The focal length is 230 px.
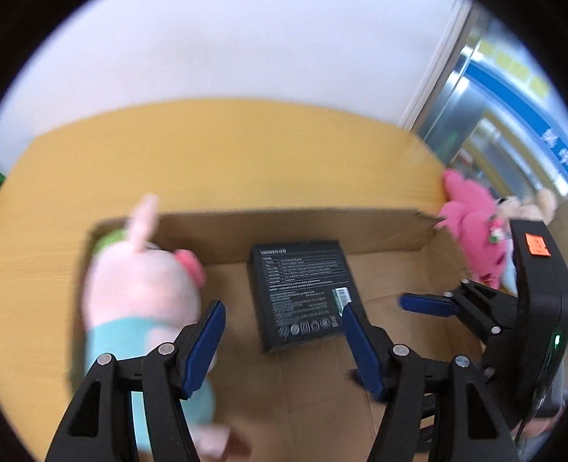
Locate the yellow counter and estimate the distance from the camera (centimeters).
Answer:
[227, 155], 35.1 centimeters

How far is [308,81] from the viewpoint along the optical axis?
0.581m

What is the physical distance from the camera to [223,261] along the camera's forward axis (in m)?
0.227

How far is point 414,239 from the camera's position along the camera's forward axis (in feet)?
0.933

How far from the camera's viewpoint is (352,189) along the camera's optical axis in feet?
1.194

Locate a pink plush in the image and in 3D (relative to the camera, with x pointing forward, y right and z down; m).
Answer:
(473, 225), at (0.305, 0.343, -0.017)

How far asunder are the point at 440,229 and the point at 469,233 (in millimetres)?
114

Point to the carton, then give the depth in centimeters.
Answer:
(392, 232), 25.8 centimeters

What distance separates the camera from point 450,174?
1.466 ft

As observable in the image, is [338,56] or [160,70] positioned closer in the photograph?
[160,70]

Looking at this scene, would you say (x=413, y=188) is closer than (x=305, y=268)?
No

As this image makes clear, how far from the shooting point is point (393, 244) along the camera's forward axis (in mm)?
283

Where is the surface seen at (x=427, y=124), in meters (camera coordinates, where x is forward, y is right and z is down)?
(0.698, 0.569, -0.433)

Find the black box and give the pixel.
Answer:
(304, 291)

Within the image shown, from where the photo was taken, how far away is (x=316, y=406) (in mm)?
163

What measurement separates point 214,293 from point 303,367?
0.112m

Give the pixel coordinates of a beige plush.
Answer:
(535, 206)

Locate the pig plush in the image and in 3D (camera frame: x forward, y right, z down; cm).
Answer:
(142,284), at (12.3, -9.1, 3.3)

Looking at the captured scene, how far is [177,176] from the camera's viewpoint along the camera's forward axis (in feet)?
0.977

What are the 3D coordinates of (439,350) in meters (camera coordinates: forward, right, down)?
(0.217, 0.207, 0.154)

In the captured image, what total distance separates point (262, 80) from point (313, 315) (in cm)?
63.5

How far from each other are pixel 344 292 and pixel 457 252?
7.67 inches

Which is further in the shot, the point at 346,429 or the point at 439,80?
the point at 439,80
